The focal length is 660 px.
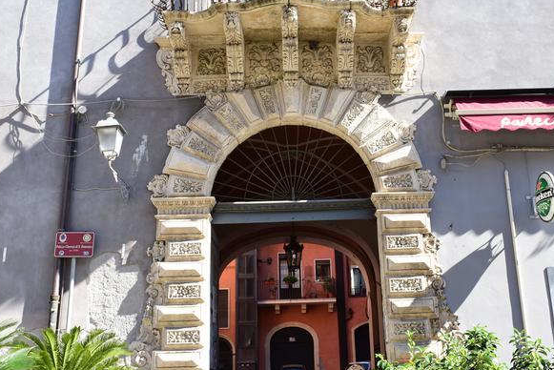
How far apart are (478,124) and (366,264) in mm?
6069

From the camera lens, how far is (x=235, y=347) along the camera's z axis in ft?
96.9

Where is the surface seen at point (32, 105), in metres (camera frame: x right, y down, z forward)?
(-3.72, -1.23, 10.22)

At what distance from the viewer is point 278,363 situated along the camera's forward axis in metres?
30.5

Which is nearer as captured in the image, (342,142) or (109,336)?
(109,336)

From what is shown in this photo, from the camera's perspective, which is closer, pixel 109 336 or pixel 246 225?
pixel 109 336

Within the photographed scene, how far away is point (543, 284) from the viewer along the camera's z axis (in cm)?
924

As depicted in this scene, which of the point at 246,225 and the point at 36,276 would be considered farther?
the point at 246,225

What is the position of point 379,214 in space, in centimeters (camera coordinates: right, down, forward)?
(147, 41, 949)

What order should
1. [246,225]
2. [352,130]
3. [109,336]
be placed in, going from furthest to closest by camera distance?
[246,225] → [352,130] → [109,336]

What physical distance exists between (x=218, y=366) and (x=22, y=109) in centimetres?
565

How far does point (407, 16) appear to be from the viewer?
9.32 metres

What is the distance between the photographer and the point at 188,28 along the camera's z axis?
31.6 ft

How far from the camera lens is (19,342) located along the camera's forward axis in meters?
8.23

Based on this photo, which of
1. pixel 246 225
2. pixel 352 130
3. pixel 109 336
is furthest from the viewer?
pixel 246 225

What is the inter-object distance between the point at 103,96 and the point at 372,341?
7.86 metres

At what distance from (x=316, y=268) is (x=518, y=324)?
22.7 metres

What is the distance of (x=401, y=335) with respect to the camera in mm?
9009

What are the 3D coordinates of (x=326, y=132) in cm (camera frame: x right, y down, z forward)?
(78, -83, 1028)

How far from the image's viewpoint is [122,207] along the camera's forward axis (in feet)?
31.7

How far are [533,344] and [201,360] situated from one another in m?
4.93

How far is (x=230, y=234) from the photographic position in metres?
13.2

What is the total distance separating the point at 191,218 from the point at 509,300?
4.63 m
